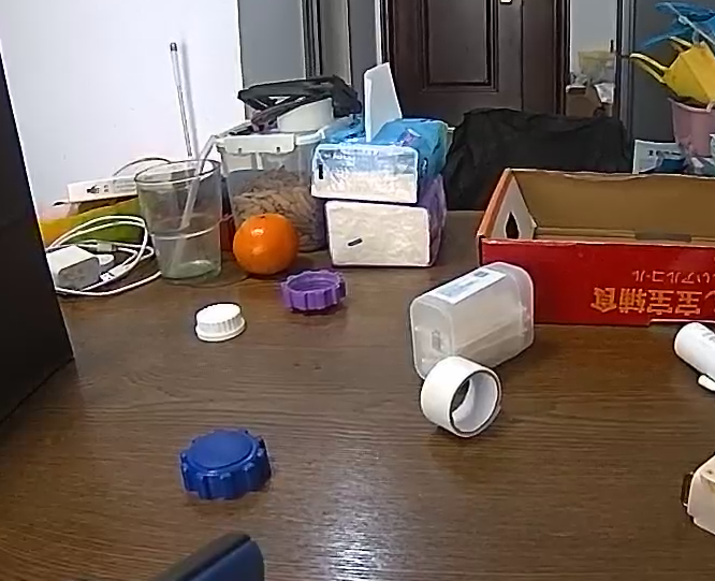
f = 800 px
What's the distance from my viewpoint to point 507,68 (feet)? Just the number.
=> 16.3
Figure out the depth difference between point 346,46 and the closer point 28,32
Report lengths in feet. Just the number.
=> 4.2
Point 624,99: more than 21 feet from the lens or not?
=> No
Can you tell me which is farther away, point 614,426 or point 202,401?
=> point 202,401
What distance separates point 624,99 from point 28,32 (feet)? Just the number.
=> 8.6
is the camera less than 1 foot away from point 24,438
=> No
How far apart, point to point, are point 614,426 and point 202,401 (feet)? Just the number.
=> 1.0
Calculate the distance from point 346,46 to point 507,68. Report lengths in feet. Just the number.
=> 3.8
